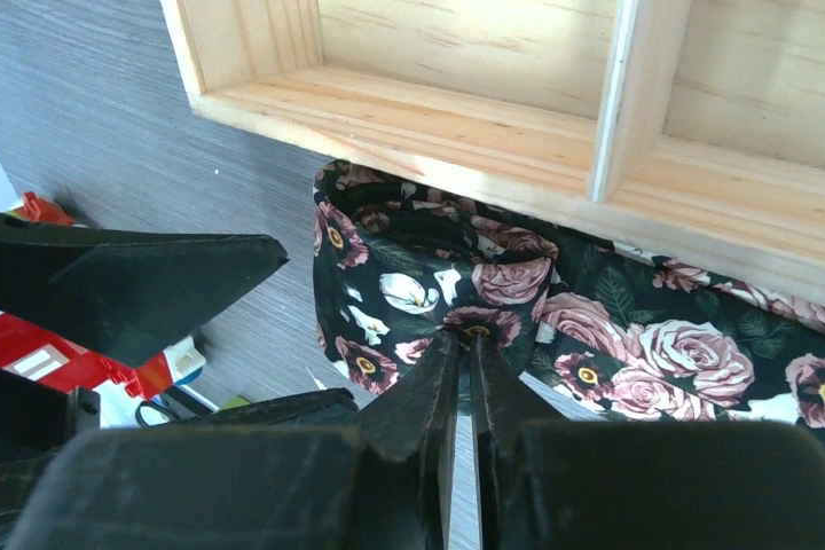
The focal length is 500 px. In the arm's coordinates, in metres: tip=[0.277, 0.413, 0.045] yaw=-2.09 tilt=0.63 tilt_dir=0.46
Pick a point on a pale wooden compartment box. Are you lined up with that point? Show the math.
Pale wooden compartment box: at (730, 132)
Going straight down, the gripper lands at: (502, 301)
Gap right in the image ≈ 0.056 m
Gap up in the image ≈ 0.064 m
Image right, in the arm's axes = (cos(yaw), sin(yaw)) = (cos(-2.09), sin(-2.09)) = (-0.496, -0.868)
Image up, in the arm's axes = (-sin(yaw), cos(yaw)) = (0.868, -0.496)
Move = gap right * image right + gap up * image up = 0.056 * (-0.496, -0.868) + 0.064 * (0.868, -0.496) = (0.028, -0.080) m
Target = tip + move = (0.277, 0.413) + (0.028, -0.080) = (0.305, 0.333) m
Distance to move = sqrt(0.028^2 + (-0.080)^2) = 0.085 m
Lined up (within 0.02 m)? 0.085 >= 0.02, so no
